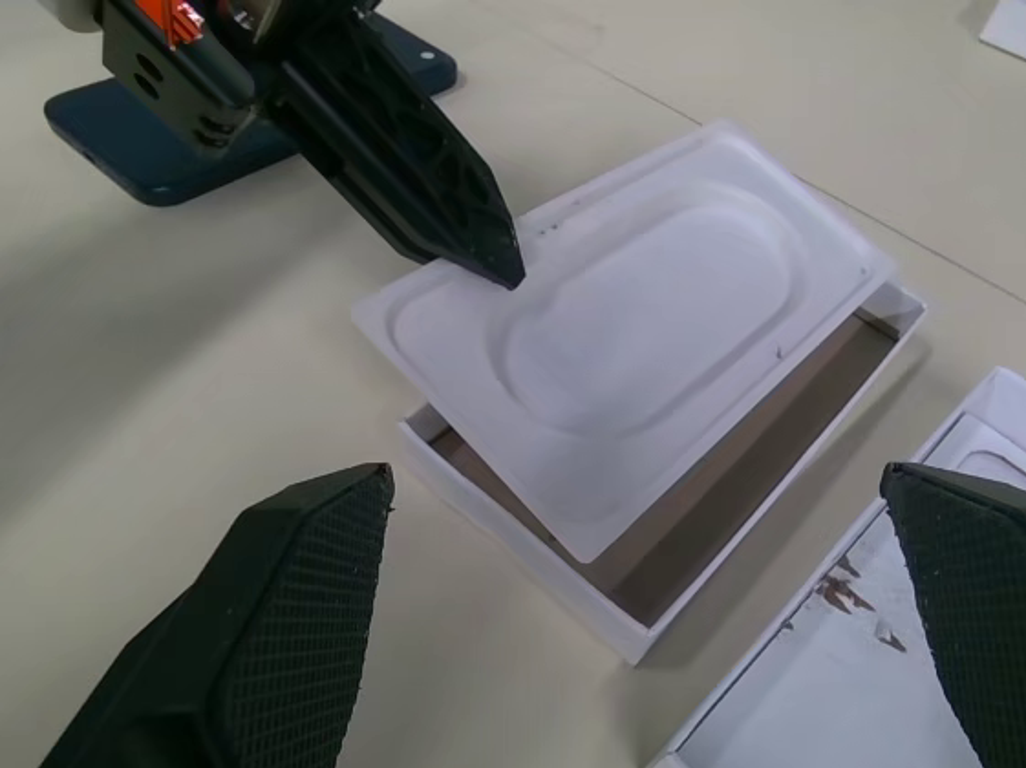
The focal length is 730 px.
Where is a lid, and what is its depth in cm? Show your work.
Position in the image: (688, 275)
Edge pixels: (542, 208), (741, 418)
Size in pixels = sqrt((741 - 542)^2 + (418 - 208)^2) = 289 px
True size: about 8.5 cm
Distance = focal length * true size / size in pixels = 730 * 8.5 / 289 = 21.5 cm
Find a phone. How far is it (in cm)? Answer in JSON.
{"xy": [139, 172], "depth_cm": 25.8}
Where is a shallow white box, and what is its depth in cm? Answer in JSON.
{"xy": [827, 759], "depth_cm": 16.7}
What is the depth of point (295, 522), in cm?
7.4
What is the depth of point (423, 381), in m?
0.178
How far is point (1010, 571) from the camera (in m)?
0.073
